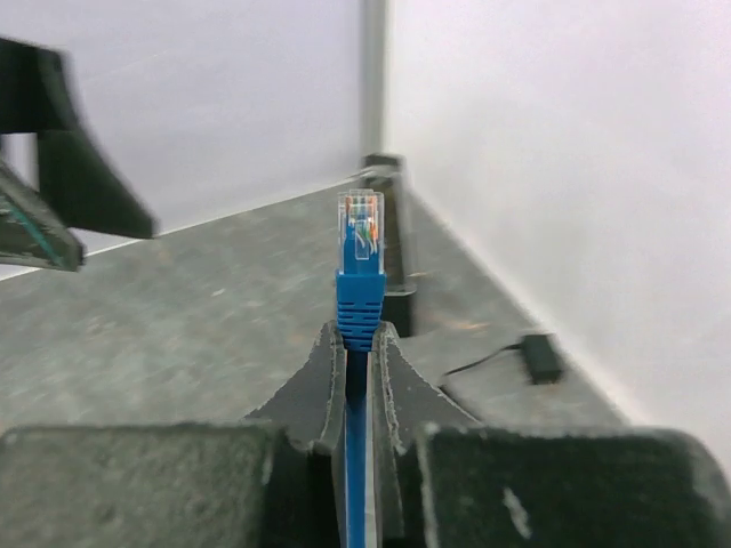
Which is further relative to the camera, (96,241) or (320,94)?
(320,94)

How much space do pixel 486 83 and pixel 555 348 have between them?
0.305 meters

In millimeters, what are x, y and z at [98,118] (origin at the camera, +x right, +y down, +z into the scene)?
(-346, -202, 637)

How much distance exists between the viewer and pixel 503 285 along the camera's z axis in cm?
63.1

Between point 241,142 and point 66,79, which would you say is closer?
point 66,79

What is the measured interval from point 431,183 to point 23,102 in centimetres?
54.8

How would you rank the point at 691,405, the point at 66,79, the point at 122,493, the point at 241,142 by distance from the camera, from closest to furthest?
1. the point at 122,493
2. the point at 66,79
3. the point at 691,405
4. the point at 241,142

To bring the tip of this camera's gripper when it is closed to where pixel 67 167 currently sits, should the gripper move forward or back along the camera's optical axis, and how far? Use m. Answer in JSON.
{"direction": "forward", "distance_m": 0.135}

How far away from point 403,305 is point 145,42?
45.3 centimetres

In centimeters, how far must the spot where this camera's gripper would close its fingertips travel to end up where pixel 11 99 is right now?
25.9

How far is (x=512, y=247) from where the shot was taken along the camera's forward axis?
0.607 meters

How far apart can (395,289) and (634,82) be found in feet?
0.941

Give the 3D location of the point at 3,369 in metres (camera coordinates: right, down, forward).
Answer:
(-0.400, 0.106, 0.542)

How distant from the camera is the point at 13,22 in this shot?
1.762 feet

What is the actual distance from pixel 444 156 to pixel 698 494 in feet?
2.231

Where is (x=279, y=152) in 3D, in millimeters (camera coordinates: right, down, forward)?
(-137, -194, 788)

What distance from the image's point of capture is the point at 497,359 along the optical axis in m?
0.550

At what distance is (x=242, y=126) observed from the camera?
73.3 centimetres

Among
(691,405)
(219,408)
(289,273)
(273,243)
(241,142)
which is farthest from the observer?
(241,142)

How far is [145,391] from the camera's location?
20.51 inches

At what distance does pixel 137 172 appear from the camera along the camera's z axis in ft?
2.310

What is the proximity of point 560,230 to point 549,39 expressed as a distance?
0.188 meters

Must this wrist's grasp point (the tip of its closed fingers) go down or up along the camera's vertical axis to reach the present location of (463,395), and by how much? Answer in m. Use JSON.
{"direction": "down", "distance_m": 0.110}

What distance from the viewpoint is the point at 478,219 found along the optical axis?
0.656 m

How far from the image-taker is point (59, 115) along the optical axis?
280mm

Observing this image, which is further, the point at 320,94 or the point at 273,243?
the point at 320,94

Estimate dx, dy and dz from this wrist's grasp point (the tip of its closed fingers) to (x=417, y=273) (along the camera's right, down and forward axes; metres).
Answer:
(0.069, -0.018, 0.499)
